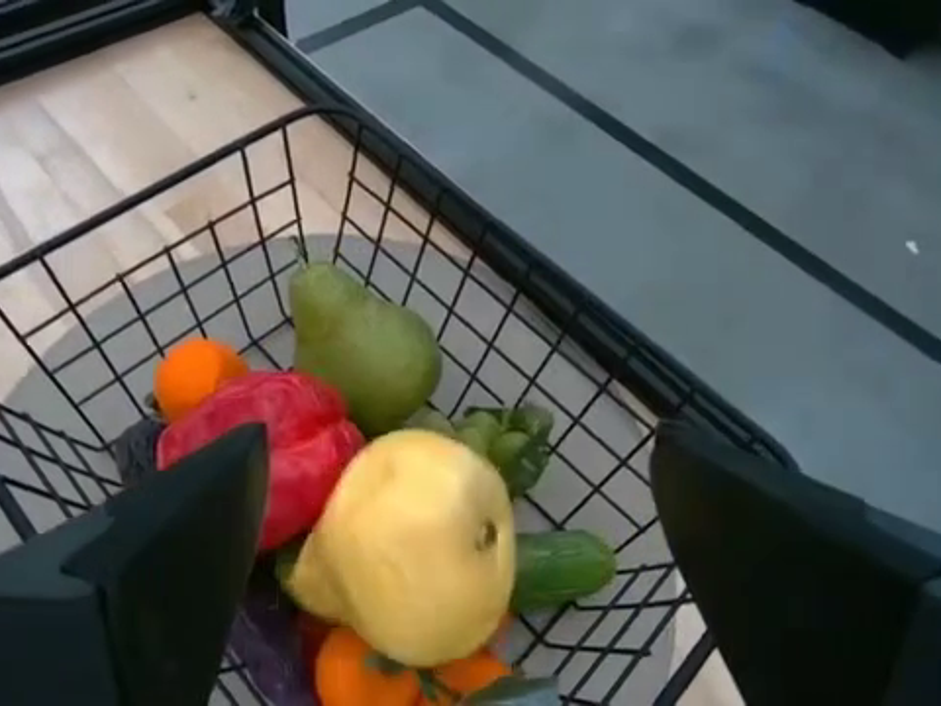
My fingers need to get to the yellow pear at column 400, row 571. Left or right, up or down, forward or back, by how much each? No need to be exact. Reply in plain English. 0.01 m left, 0.09 m down and 0.08 m forward, relative to the hand.
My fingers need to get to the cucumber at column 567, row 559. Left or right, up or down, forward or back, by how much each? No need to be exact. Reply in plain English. 0.06 m right, 0.13 m down and 0.14 m forward, relative to the hand.
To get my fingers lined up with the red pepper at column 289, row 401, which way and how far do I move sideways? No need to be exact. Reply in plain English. For the red pepper at column 289, row 401: 0.06 m left.
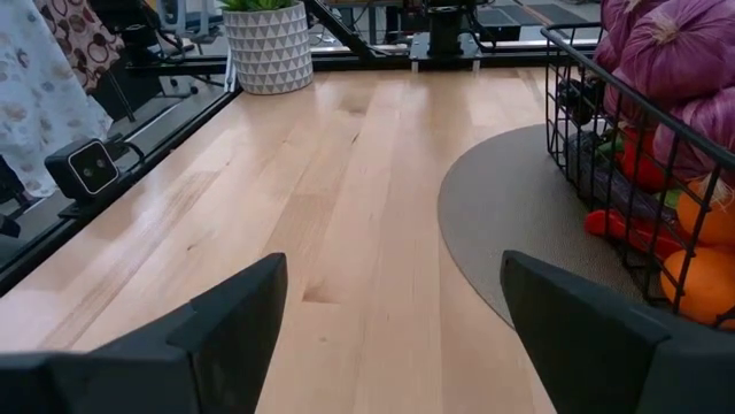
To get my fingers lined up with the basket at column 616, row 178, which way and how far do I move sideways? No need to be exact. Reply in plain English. For the basket: 0.17 m right.
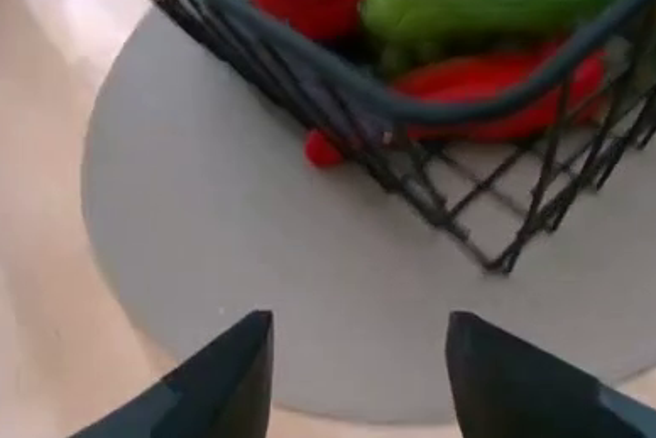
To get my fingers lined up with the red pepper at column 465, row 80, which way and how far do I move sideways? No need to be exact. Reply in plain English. For the red pepper at column 465, row 80: 0.05 m right.
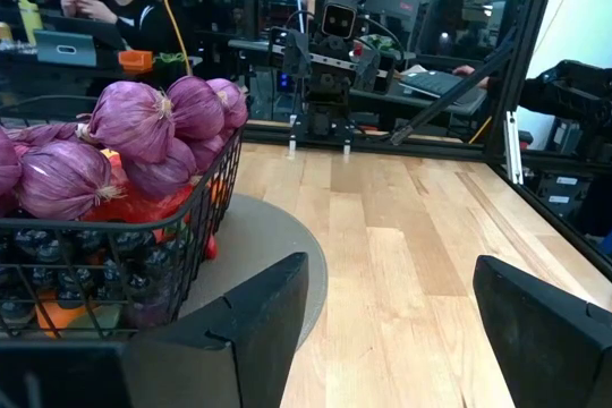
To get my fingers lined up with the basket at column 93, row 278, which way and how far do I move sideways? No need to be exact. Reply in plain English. For the basket at column 93, row 278: 0.19 m left.
